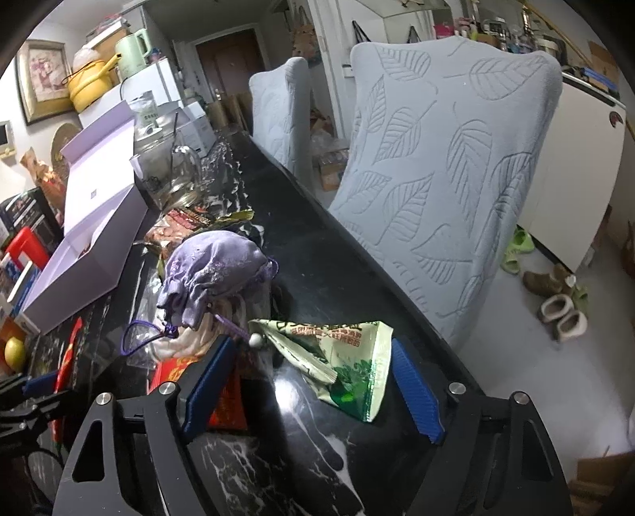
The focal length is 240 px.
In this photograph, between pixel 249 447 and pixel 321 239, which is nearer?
pixel 249 447

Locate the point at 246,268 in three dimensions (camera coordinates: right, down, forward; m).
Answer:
(-0.036, -0.001, 0.131)

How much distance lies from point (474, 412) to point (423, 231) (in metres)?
0.357

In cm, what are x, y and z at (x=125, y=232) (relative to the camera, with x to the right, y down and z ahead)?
(-27.2, -5.6, 27.6)

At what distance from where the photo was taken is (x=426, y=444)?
0.084m

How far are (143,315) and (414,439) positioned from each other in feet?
0.742

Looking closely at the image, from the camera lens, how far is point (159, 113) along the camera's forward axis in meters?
0.419

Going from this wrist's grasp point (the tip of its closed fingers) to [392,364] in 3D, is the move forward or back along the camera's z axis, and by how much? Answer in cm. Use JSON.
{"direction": "back", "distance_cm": 2.1}

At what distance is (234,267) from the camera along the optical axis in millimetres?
125

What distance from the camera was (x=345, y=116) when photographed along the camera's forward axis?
5.670ft

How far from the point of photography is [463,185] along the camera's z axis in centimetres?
29.2

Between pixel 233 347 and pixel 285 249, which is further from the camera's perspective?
pixel 285 249

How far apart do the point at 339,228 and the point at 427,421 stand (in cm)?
17.3

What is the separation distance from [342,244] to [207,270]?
4.41 inches

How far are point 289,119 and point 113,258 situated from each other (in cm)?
54.7

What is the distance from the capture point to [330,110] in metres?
1.830

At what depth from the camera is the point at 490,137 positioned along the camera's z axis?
22.9 cm

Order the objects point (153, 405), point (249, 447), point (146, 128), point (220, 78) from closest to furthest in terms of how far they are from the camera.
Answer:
point (153, 405) → point (249, 447) → point (146, 128) → point (220, 78)

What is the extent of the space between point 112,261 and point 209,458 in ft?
0.848

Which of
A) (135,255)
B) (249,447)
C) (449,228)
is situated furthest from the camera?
(449,228)

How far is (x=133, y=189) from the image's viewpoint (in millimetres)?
327

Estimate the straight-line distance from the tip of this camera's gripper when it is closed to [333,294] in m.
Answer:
0.039

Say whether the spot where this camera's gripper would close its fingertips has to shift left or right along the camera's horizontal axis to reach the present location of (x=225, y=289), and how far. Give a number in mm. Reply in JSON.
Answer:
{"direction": "left", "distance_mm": 46}

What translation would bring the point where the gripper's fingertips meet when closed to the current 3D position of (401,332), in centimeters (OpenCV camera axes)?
(5.1, -0.1, 0.3)

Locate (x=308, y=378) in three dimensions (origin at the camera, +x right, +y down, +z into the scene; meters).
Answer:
(-0.002, 0.054, 0.114)

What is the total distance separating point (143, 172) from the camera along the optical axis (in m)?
0.253

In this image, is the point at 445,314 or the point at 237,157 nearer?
the point at 445,314
